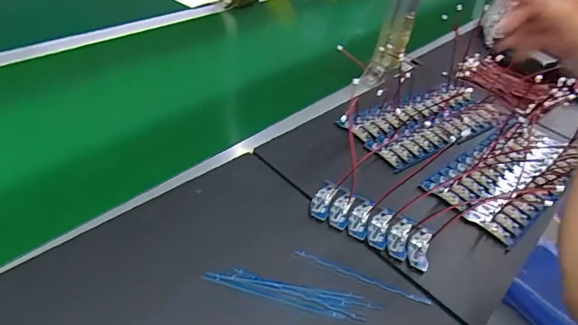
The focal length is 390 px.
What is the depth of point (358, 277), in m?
0.44
